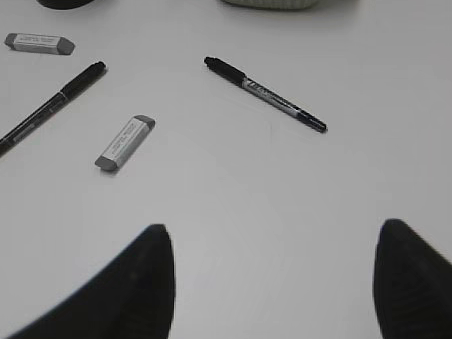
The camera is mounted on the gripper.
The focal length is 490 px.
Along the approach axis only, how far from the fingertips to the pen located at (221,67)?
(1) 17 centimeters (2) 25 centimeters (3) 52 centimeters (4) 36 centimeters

(4) 36 centimeters

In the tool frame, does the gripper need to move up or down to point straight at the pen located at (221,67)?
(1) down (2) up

(1) down

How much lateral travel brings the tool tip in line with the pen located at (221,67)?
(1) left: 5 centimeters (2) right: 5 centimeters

(1) left: 5 centimeters

